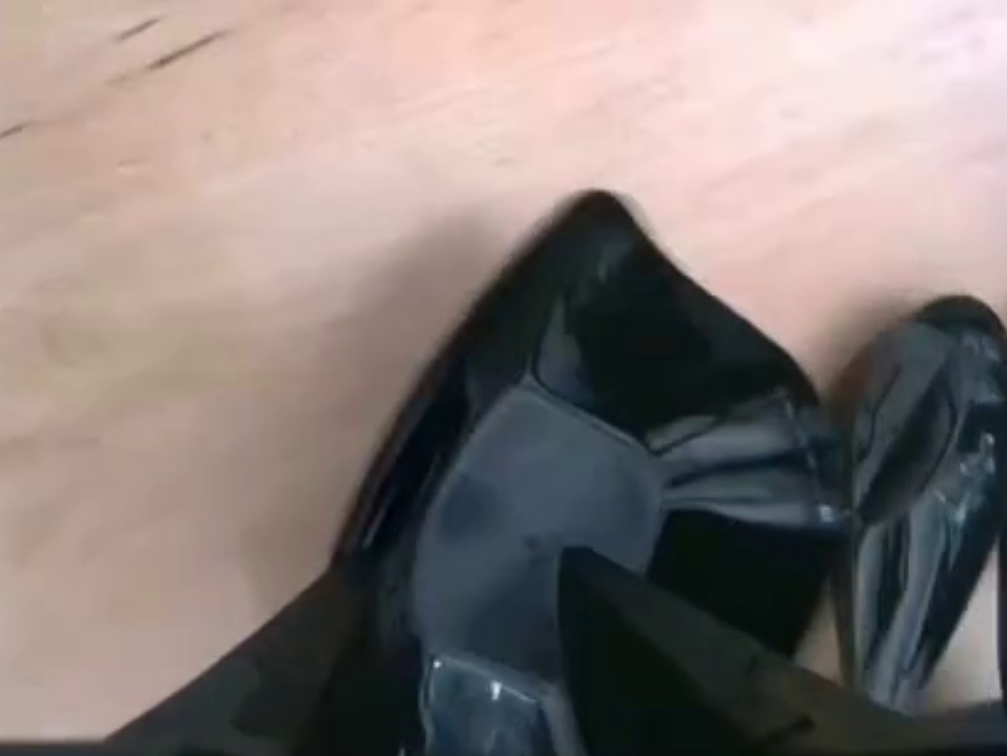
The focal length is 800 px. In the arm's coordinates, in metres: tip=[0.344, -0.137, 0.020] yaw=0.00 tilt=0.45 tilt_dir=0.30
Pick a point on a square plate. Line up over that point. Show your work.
Square plate: pixel (594, 469)
Spot straight below the gripper: (476, 590)
Error right in the image ~ 0.012 m
Error up in the image ~ 0.017 m
Image right, in the arm's axes = (cos(yaw), sin(yaw)) = (cos(0.00), sin(0.00)) = (1.000, 0.000)
Image up, in the arm's axes = (-sin(yaw), cos(yaw)) = (0.000, 1.000)
Move = error right * image right + error up * image up = 0.012 * (1.000, 0.000) + 0.017 * (0.000, 1.000) = (0.012, 0.017) m
Target = tip + move = (0.344, -0.137) + (0.012, 0.017) = (0.356, -0.120) m
Length of the move = sqrt(0.012**2 + 0.017**2) = 0.021 m
Lined up before the move (within 0.02 m)? 0.021 >= 0.02, so no
